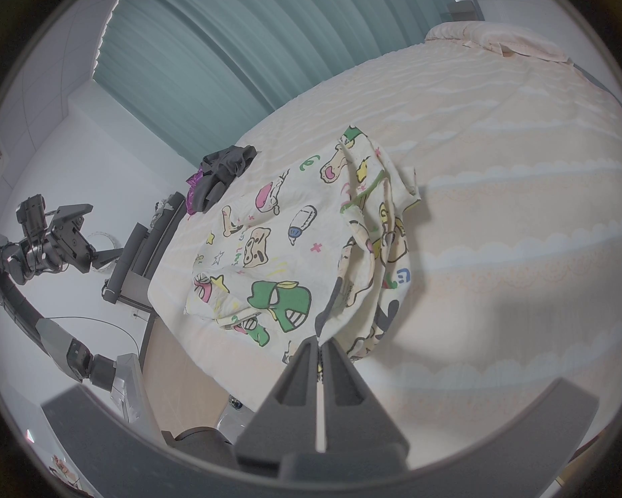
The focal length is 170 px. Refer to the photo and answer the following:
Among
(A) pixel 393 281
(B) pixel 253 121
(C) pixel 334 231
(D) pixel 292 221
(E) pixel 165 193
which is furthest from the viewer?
(E) pixel 165 193

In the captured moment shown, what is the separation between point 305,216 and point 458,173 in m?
0.148

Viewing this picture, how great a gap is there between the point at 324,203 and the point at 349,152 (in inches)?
2.05

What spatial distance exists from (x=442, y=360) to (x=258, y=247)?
0.165m

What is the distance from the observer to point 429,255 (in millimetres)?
111

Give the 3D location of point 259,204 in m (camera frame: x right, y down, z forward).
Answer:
(-0.051, -0.045, 0.167)

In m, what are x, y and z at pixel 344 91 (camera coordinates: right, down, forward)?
(0.106, -0.513, 0.439)

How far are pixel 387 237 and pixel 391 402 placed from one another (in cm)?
10.2

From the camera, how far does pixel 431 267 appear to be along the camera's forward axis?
0.106 m

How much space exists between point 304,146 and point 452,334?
0.384 metres

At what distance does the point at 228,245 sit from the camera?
0.200m

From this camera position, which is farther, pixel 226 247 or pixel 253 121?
pixel 253 121

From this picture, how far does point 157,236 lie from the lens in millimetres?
1742

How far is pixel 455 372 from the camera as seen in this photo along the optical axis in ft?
0.223

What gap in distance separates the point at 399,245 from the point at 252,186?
361 mm

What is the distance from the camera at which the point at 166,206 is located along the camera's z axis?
1.851 meters

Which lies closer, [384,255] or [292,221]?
[384,255]

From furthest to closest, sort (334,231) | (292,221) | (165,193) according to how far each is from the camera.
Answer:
1. (165,193)
2. (292,221)
3. (334,231)

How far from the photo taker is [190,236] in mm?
545

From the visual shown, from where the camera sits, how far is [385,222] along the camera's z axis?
3.63 inches

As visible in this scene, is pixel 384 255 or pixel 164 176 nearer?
pixel 384 255

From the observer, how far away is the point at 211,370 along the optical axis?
17.8 centimetres

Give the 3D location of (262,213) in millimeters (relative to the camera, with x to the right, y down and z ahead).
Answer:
(-48, -35, 167)
